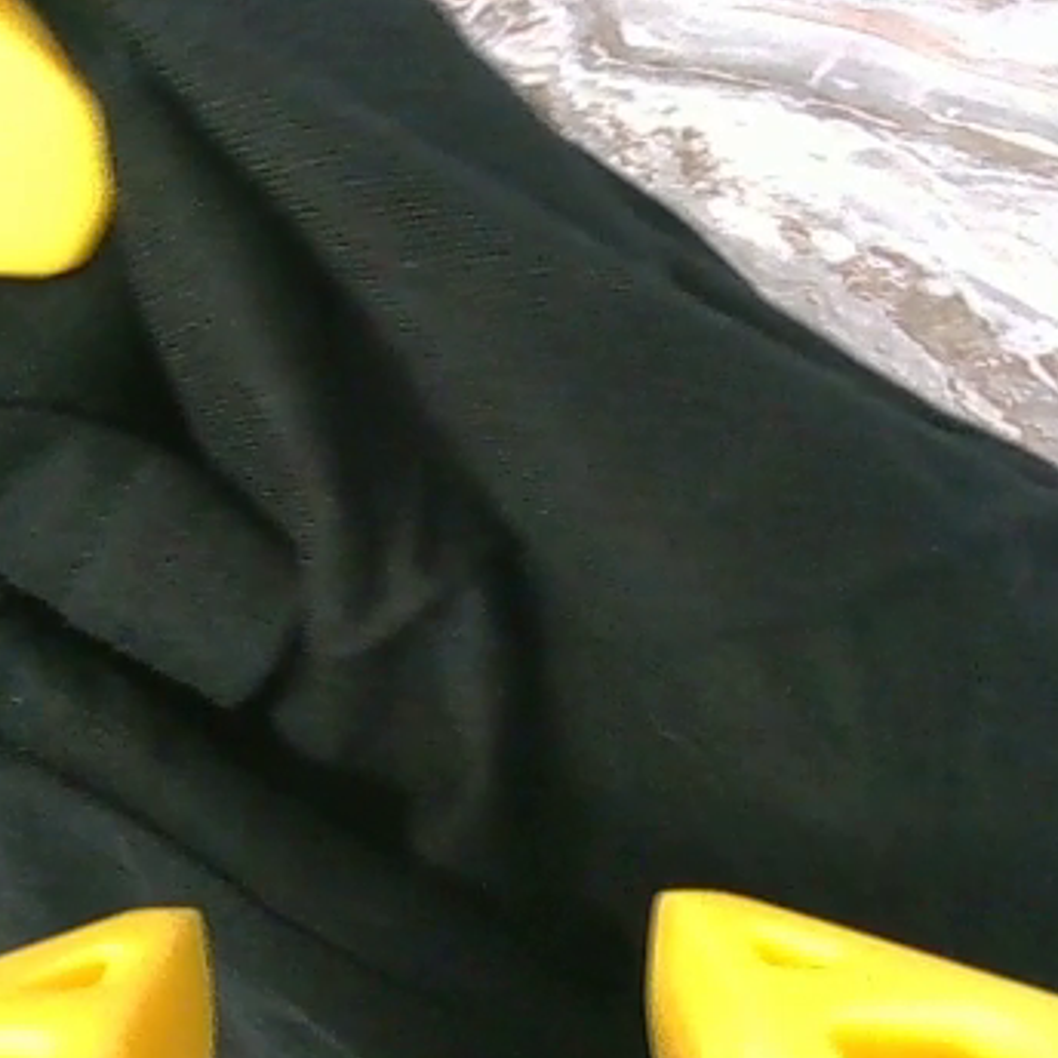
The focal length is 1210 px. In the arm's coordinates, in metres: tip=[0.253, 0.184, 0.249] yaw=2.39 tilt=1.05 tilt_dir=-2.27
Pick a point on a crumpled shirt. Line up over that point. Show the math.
Crumpled shirt: pixel (505, 564)
Spot straight below the gripper: (462, 1040)
Error right in the picture ≈ 0.008 m
Error up in the picture ≈ 0.039 m
Picture right, in the arm's axes = (cos(yaw), sin(yaw)) = (cos(2.39), sin(2.39)) = (-0.731, 0.683)
Picture up, in the arm's axes = (-sin(yaw), cos(yaw)) = (-0.683, -0.731)
Move = error right × picture right + error up × picture up = 0.008 × (-0.731, 0.683) + 0.039 × (-0.683, -0.731) = (-0.032, -0.023) m
Goal = tip + move = (0.253, 0.184) + (-0.032, -0.023) = (0.221, 0.161) m
Distance to move = √((-0.032)² + (-0.023)²) = 0.039 m
Lined up already (within 0.02 m)? 0.039 ≥ 0.02, so no
